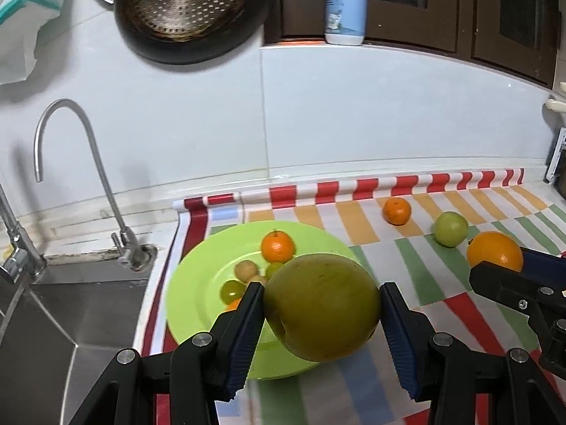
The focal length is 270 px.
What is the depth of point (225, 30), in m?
0.25
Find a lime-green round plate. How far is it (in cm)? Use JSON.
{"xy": [192, 294], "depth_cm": 26.8}
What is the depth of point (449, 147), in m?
0.46
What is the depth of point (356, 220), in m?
0.41
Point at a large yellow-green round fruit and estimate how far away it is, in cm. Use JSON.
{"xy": [322, 307], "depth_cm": 9.4}
